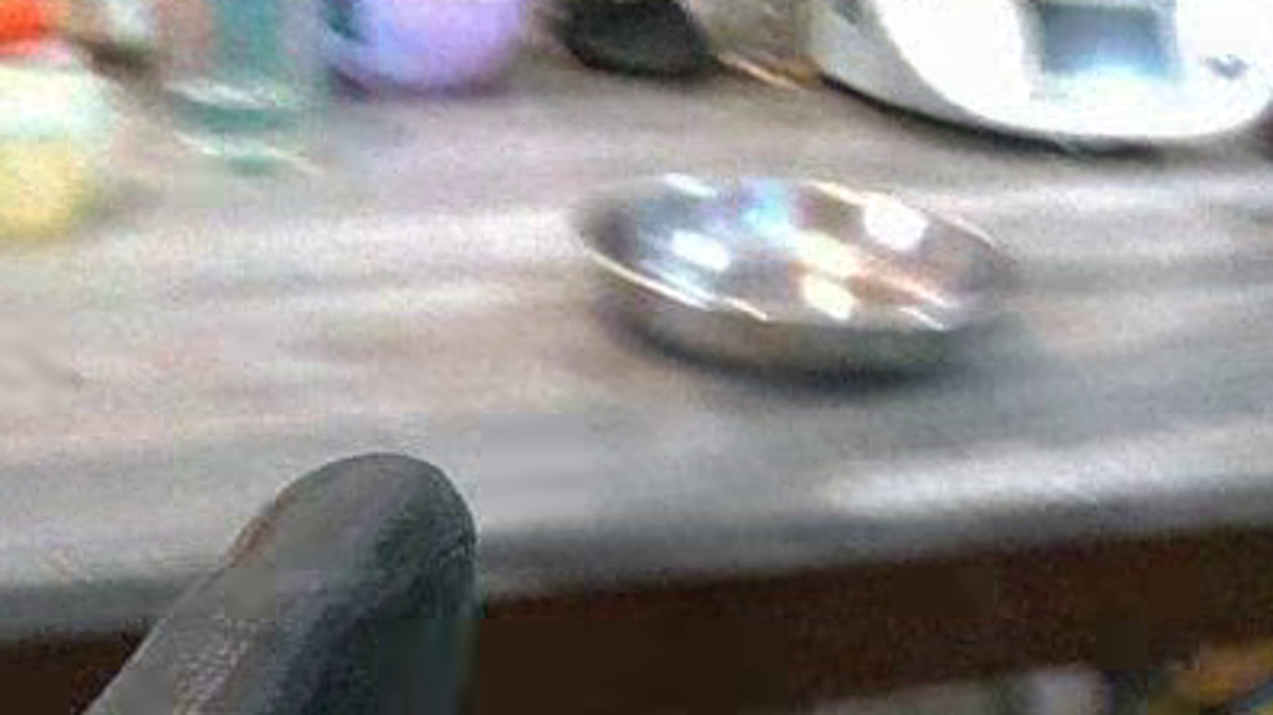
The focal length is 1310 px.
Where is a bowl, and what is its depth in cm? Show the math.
Position in the image: (758, 270)
Endpoints: (591, 252), (1005, 301)
Size in pixels = sqrt((1005 - 591)^2 + (301 - 252)^2) = 417 px
Physical size: about 14.5 cm
Depth = focal length * physical size / size in pixels = 1310 * 14.5 / 417 = 45.6 cm
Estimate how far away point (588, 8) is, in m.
0.836
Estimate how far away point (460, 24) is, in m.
0.711
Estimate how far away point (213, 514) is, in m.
0.320
